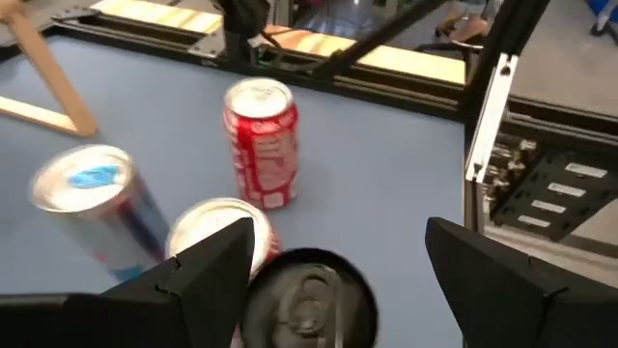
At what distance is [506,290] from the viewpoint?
69mm

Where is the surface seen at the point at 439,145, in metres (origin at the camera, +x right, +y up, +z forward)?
(0.165, 0.040, 0.400)

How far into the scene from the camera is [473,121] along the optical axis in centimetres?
41.3

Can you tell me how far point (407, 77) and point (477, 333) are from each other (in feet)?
1.408

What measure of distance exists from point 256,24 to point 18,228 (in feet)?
1.272

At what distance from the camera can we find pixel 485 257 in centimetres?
7.5

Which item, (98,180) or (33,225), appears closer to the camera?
(98,180)

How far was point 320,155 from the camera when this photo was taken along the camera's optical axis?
39.9 cm

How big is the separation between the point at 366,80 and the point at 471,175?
8.39 inches

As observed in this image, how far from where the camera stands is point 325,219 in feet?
1.089

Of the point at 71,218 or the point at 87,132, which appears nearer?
the point at 71,218

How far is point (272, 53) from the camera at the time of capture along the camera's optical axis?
50.3 cm

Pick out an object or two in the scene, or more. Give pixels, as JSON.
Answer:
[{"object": "can", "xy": [307, 302]}]

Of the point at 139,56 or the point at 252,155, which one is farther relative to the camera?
the point at 139,56

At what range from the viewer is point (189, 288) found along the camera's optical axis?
0.062 meters

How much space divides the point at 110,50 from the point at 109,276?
48.8 cm

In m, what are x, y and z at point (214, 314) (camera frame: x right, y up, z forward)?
(-0.023, -0.033, 0.074)

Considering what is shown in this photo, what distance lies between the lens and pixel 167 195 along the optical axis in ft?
1.179
